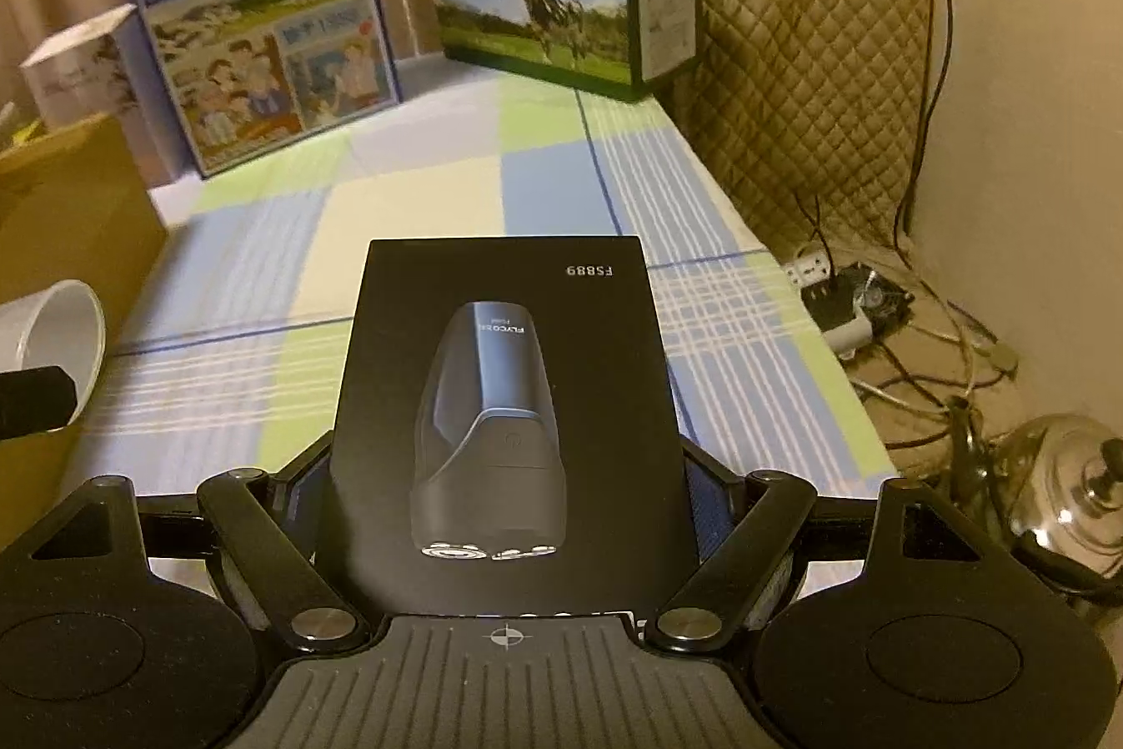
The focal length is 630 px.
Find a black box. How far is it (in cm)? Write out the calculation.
Location: (508, 453)
Edge pixels: (335, 426), (676, 428)
Size in the image = √((676 − 335)² + (428 − 426)²) = 341 px
True size ≈ 6.9 cm
Depth = focal length × true size ÷ size in the image = 630 × 6.9 ÷ 341 = 12.7 cm
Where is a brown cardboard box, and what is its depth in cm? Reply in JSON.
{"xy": [55, 208], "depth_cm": 33.9}
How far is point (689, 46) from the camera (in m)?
0.58
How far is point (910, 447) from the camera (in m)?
0.56
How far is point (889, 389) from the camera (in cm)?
63.5
